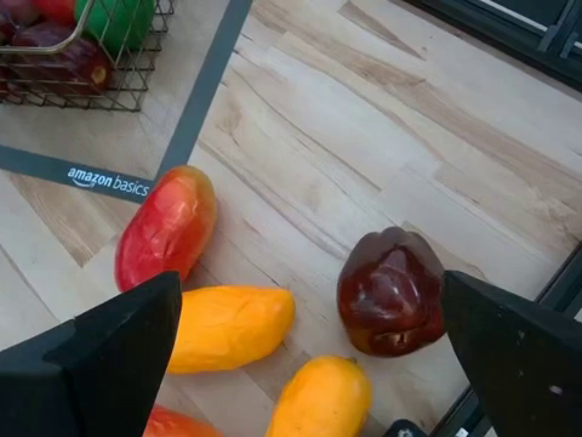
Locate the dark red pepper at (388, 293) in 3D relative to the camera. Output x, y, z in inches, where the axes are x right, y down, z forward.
(2.7, 1.7, 9.4)
